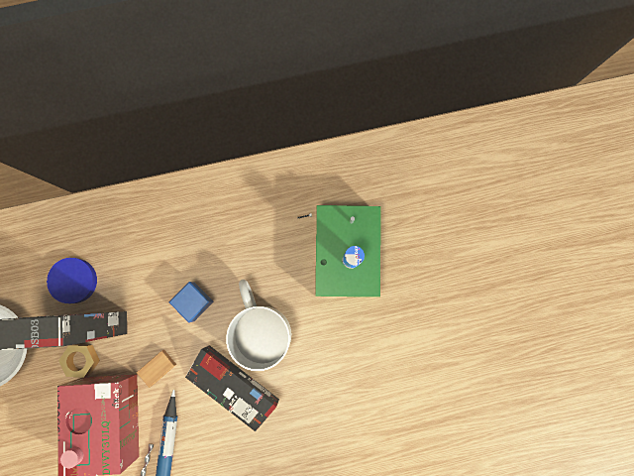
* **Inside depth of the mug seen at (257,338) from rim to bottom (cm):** 6.1
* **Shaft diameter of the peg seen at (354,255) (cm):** 2.1
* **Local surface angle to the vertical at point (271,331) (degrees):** 90
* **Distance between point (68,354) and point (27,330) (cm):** 17.7
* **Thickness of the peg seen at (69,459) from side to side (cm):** 1.9
